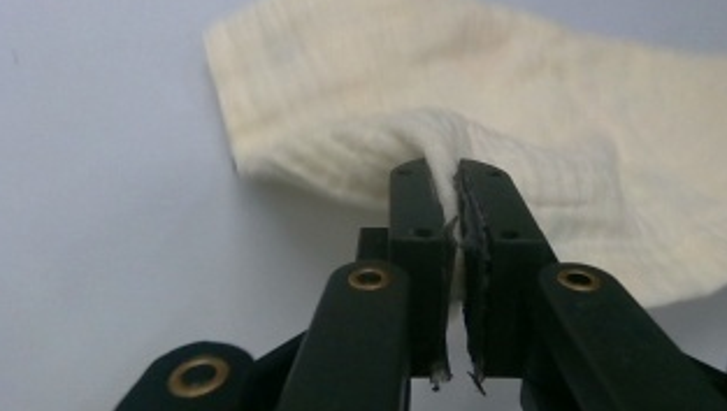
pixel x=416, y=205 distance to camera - 10.0 cm
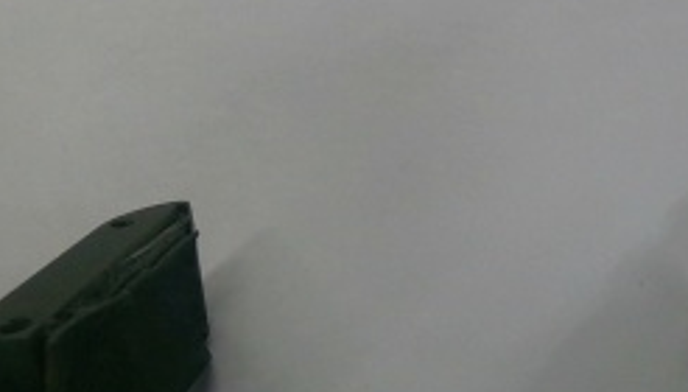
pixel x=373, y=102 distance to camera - 12.2 cm
